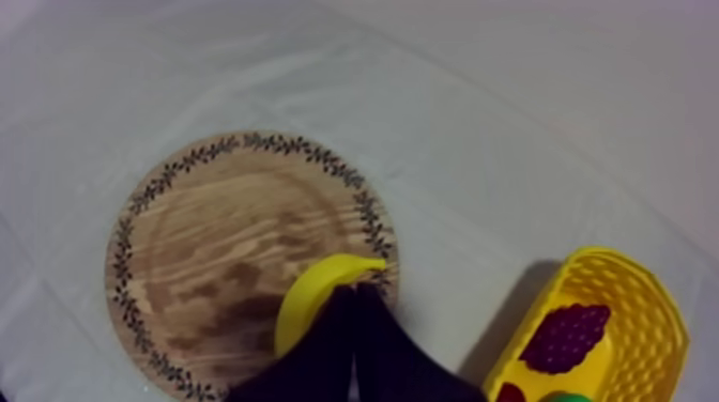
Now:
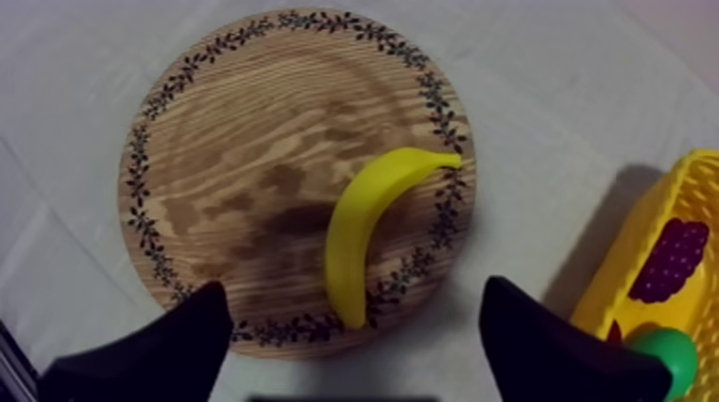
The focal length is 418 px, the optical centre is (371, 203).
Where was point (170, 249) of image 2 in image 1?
[149, 324]
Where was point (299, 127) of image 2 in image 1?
[256, 233]
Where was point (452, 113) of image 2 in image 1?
[380, 225]
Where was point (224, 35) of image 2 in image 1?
[198, 149]
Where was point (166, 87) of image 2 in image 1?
[148, 188]
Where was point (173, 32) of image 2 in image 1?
[156, 139]
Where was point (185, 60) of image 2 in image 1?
[165, 167]
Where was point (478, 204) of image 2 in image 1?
[401, 298]
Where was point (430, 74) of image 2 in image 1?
[365, 192]
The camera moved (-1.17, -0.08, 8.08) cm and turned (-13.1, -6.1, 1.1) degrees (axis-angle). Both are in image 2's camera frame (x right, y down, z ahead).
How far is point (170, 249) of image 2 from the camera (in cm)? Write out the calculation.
Match in image 1: (149, 324)
Lens distortion: too large to triangulate
Depth ≈ 30.7 cm
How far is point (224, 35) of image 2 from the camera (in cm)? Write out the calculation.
Match in image 1: (198, 149)
Lens distortion: too large to triangulate
Depth ≈ 34.9 cm
